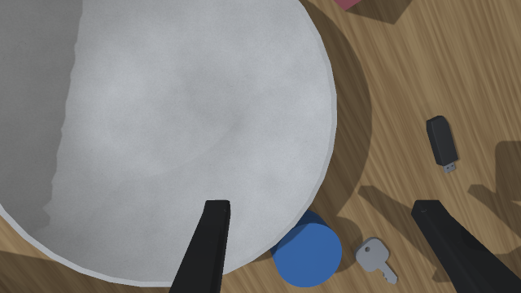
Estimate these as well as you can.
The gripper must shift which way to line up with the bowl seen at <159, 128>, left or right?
Should be left.
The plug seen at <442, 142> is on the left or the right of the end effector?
Right, that's it.
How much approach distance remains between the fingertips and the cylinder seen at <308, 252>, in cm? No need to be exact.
It's 5 cm.
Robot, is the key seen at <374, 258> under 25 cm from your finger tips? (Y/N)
Y.
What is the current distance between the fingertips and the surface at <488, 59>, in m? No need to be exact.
Approximately 0.19 m.
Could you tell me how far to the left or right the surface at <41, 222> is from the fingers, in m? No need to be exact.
My estimate is 0.13 m left.
